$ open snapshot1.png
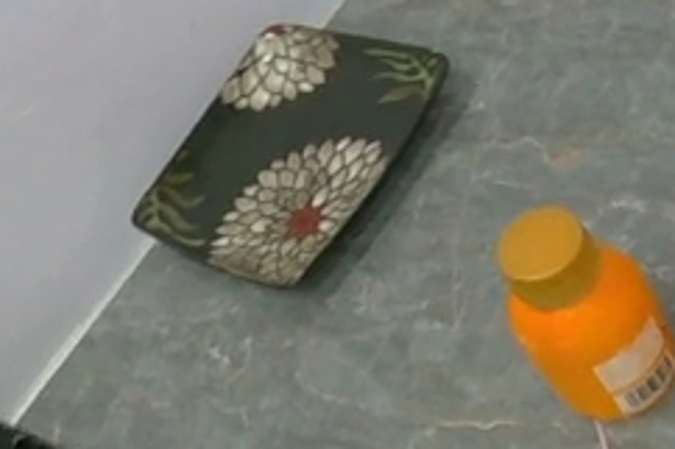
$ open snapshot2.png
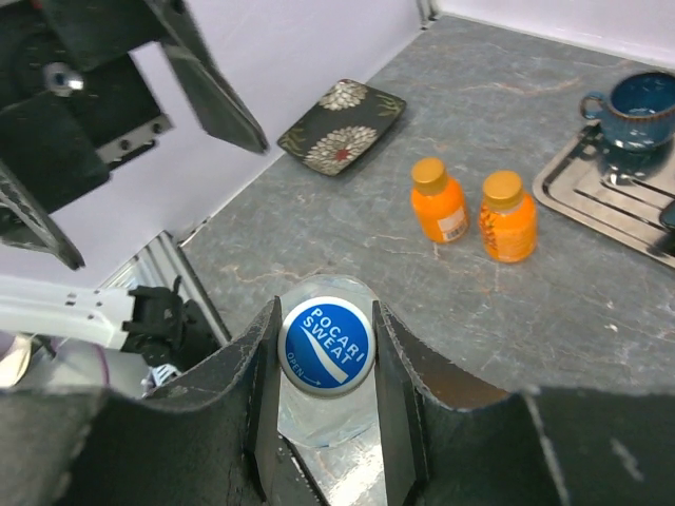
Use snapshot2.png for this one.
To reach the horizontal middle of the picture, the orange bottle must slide left.
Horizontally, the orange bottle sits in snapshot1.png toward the right.
